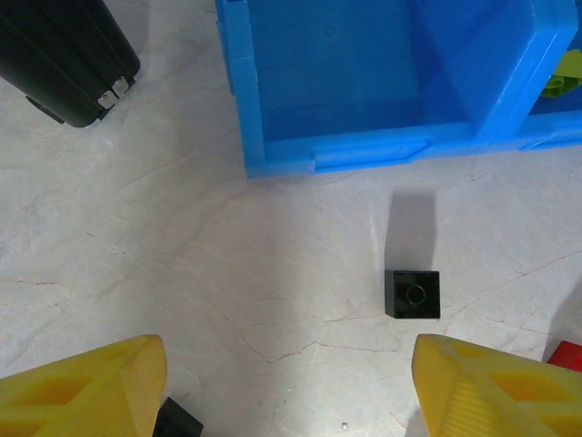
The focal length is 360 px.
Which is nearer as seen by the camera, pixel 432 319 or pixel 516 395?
pixel 516 395

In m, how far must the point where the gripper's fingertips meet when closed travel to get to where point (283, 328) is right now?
0.163

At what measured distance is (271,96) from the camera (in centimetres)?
26.6

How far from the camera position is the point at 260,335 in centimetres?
24.9

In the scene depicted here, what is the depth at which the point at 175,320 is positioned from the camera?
246 mm

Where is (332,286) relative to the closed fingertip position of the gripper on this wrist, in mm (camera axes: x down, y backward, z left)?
(13, -164, -33)

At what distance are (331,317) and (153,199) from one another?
152 mm

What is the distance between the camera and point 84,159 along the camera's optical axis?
0.254 metres

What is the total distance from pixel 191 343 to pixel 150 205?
101 mm

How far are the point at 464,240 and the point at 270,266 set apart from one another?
0.146 metres

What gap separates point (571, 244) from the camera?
272 mm

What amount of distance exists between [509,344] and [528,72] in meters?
0.190

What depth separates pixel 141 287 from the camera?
24.7cm

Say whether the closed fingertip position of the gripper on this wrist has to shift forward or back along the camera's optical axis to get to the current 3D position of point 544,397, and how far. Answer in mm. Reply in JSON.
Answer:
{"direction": "back", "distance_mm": 26}

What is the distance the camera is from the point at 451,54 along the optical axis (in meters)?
0.225

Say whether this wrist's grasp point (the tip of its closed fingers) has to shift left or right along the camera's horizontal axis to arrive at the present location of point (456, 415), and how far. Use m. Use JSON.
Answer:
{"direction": "right", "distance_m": 0.034}

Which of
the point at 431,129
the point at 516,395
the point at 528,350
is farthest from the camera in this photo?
the point at 528,350

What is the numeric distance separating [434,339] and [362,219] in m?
0.182

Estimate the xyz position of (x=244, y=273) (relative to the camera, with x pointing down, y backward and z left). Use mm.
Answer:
(38, -253, 29)

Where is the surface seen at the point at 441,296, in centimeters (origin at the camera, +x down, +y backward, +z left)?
(5.6, -26.1, -11.4)

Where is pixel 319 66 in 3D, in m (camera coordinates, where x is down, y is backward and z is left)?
(-0.117, -0.272, -0.026)

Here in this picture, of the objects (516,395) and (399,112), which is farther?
(399,112)

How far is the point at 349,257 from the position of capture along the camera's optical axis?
0.851ft

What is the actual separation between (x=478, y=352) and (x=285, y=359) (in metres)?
0.189

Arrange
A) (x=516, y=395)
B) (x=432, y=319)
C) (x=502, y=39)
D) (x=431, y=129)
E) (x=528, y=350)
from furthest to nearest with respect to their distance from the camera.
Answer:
(x=528, y=350) → (x=432, y=319) → (x=431, y=129) → (x=502, y=39) → (x=516, y=395)

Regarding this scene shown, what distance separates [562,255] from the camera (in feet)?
0.889
